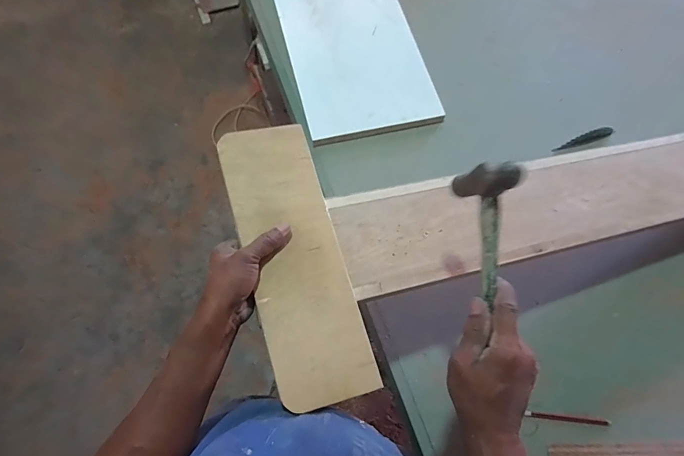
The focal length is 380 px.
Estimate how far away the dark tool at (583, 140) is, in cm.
78.2
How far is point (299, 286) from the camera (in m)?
0.45
